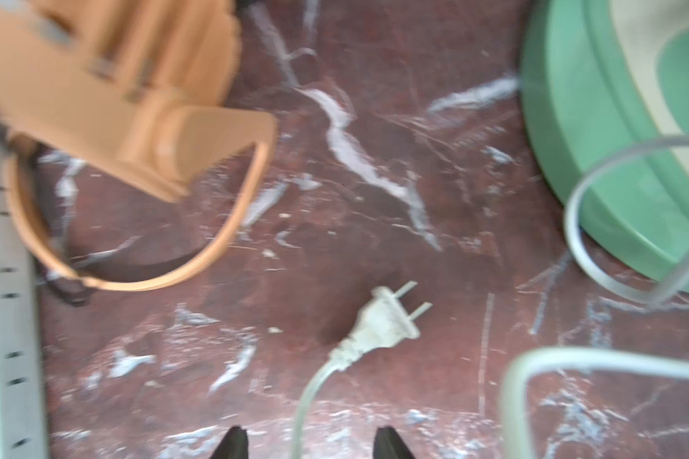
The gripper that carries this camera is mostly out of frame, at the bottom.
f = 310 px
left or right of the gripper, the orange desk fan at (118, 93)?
Left
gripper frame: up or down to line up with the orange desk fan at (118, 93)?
Up
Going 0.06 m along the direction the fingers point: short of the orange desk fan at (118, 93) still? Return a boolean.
False
